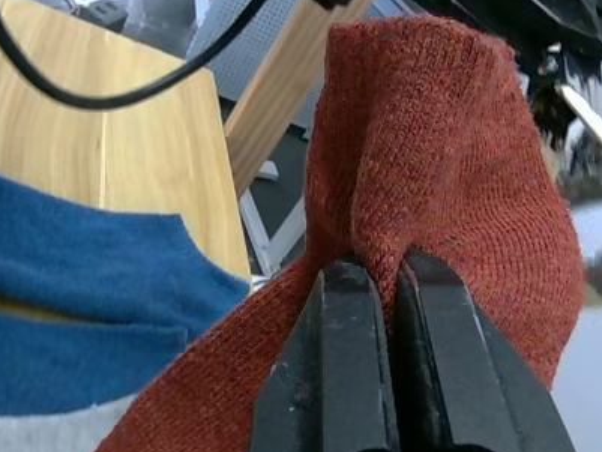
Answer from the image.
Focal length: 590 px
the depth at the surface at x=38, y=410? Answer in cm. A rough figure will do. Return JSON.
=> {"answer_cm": 26}
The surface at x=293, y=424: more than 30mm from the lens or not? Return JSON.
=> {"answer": true}
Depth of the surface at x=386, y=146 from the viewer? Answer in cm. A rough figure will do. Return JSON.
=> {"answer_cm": 10}
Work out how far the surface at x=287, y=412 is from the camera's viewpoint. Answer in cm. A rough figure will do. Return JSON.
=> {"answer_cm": 7}
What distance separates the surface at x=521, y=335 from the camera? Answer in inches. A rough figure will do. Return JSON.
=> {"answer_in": 4}
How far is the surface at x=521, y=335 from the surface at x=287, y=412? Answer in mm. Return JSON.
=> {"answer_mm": 62}
